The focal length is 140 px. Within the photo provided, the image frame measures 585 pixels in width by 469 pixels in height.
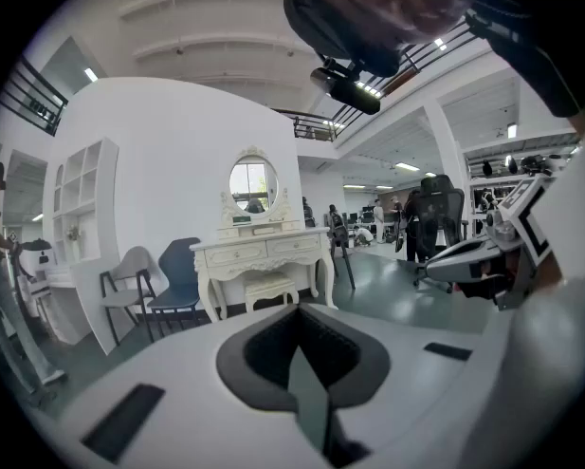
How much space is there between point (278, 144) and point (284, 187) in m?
0.42

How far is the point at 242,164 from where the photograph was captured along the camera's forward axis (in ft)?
3.69

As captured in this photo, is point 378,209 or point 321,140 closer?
point 321,140

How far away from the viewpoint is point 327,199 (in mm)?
3725

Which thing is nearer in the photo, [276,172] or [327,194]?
[276,172]

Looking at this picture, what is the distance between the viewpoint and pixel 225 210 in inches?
43.05

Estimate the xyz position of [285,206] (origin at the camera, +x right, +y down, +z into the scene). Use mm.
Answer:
(-59, -249, 1252)

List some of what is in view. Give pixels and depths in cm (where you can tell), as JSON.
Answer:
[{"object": "grey chair", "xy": [132, 278]}, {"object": "black office chair", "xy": [437, 216]}, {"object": "blue chair", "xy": [181, 278], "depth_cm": 94.9}, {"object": "white cubby shelf", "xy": [82, 197]}]

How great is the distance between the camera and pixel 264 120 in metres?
1.14

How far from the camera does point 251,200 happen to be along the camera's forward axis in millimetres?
1179

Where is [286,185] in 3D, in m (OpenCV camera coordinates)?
(-0.052, -0.442, 1.251)

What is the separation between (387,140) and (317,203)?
212.3cm

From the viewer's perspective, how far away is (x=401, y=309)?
90.9cm

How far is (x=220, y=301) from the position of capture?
3.551 feet

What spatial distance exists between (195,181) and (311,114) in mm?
2830

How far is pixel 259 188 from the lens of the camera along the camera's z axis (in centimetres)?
119.3

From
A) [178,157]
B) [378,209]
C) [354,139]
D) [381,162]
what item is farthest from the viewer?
[378,209]

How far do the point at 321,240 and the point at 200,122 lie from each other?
4.804ft
